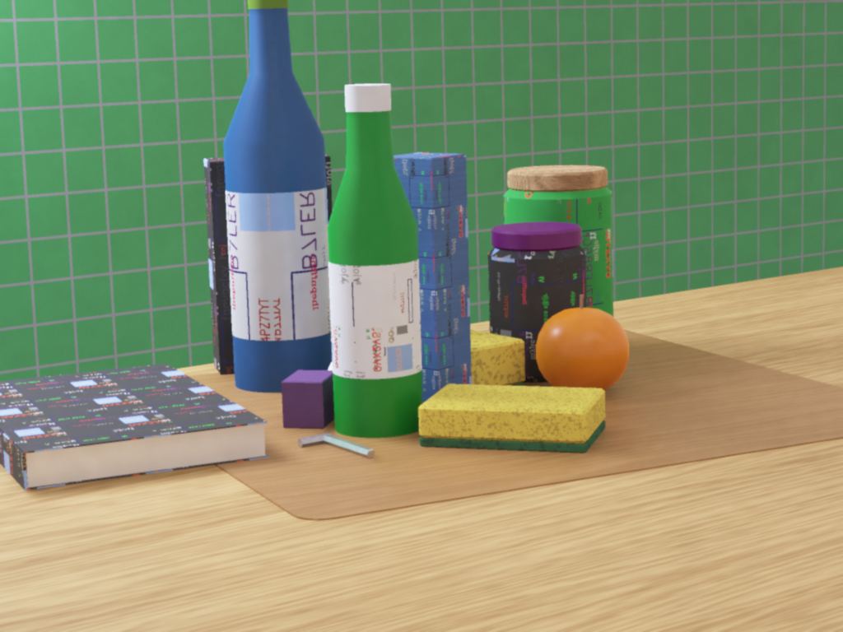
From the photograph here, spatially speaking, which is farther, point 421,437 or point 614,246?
point 614,246

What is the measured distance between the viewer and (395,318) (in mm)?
1139

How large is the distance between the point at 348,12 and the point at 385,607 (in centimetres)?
117.3

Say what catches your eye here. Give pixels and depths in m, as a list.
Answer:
- bottle (276,216): 1.279 m
- block (308,399): 1.177 m

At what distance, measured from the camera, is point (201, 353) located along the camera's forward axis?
183.3cm

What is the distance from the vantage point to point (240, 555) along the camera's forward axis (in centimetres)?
90.5

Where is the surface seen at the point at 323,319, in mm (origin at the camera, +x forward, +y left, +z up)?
(1311, 74, -3)

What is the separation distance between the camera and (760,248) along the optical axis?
7.574 ft

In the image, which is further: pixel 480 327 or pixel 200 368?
pixel 480 327

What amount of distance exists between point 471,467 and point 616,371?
214 millimetres

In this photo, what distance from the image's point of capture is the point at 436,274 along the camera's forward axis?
1190 mm

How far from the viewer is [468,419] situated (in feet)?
3.634

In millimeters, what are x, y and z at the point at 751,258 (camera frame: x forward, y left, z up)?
(2301, -437, 76)

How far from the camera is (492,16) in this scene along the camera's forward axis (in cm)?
200.5

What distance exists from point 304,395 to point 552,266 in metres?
0.229

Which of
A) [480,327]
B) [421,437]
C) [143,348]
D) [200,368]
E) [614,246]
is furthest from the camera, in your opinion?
[614,246]

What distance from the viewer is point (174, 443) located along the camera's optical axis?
1079 millimetres

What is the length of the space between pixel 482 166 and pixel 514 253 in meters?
0.736
